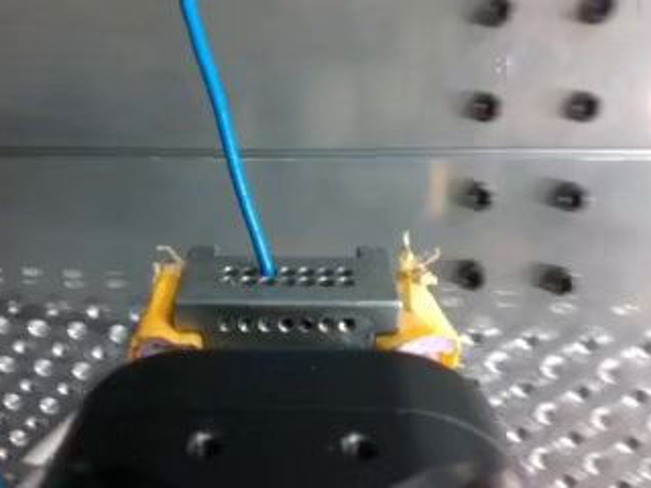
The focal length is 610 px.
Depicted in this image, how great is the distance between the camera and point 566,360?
0.776ft

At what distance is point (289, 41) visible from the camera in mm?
219

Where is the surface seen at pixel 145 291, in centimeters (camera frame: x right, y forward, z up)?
(-7.7, 25.7, -2.1)

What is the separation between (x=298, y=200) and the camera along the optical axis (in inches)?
9.27

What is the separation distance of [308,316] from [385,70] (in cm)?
12.7

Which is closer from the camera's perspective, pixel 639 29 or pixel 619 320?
pixel 639 29

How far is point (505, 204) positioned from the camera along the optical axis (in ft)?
0.734

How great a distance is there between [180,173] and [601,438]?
0.636ft

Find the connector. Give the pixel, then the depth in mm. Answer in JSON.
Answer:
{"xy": [283, 291], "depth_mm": 120}

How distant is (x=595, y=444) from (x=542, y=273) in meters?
0.073

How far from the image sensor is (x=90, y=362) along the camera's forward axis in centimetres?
27.2

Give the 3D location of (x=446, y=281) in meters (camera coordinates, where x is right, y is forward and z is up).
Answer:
(0.046, 0.235, -0.014)

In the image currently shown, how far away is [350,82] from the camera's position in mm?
220

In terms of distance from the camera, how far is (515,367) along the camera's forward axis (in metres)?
0.240

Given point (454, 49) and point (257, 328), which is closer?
point (257, 328)

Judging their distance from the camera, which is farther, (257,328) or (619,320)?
(619,320)

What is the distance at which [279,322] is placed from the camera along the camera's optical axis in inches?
4.67

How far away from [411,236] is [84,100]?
13.9cm

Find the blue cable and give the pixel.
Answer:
[222,123]
